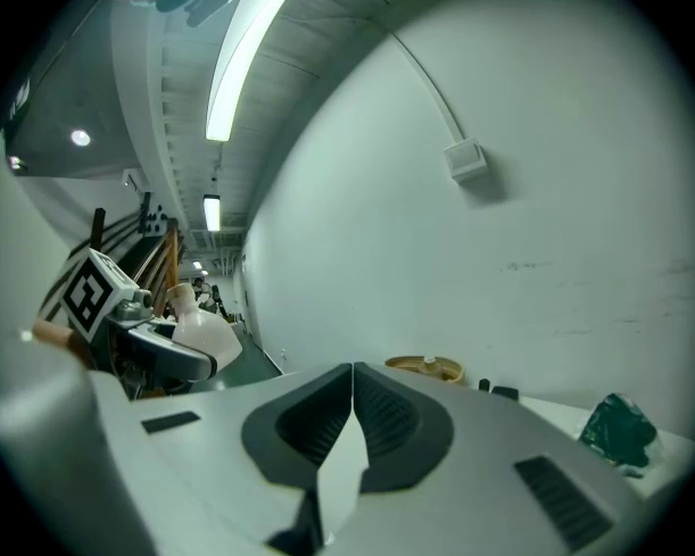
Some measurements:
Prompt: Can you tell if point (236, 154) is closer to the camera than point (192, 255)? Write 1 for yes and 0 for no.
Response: 1

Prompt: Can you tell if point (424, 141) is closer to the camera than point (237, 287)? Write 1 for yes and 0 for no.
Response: 1

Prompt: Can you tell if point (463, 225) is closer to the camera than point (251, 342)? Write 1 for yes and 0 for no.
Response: 1

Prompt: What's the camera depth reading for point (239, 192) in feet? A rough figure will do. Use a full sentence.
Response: From the lens, point (239, 192) is about 7ft away.

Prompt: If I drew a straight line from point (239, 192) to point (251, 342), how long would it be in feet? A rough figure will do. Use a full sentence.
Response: A straight line from point (239, 192) to point (251, 342) would be 10ft long.

